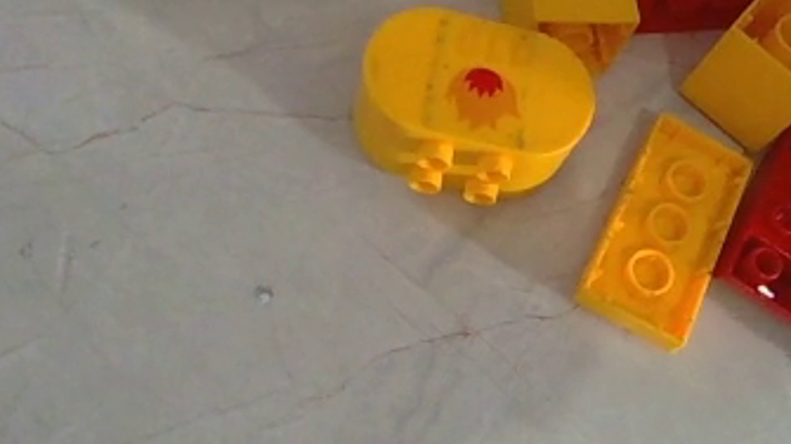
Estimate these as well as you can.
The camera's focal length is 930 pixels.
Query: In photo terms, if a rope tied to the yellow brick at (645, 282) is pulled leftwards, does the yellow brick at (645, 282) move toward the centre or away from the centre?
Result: toward the centre
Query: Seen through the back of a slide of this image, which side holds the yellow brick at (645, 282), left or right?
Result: left
